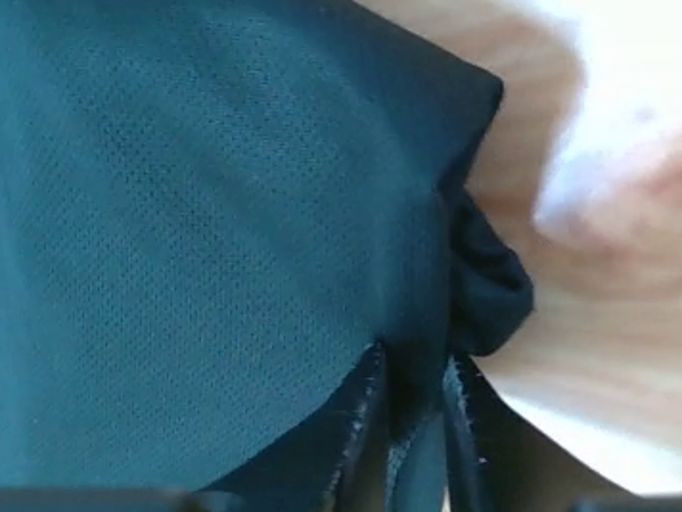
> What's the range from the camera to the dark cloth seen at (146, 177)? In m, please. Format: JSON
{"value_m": 0.161}
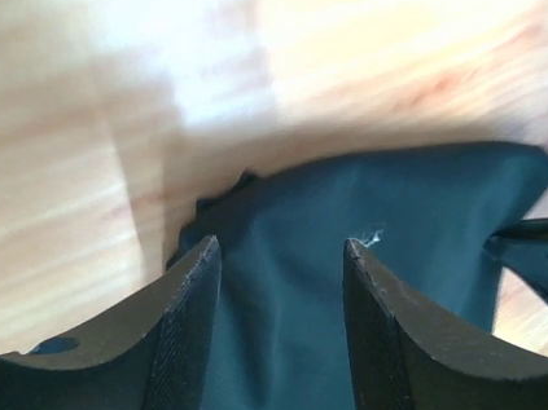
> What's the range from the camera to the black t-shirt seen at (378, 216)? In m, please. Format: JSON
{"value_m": 0.234}
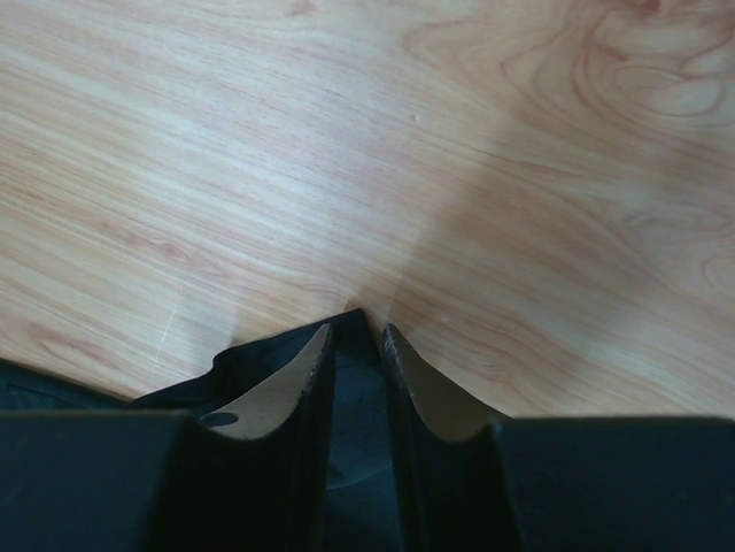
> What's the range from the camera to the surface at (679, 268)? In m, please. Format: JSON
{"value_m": 0.113}
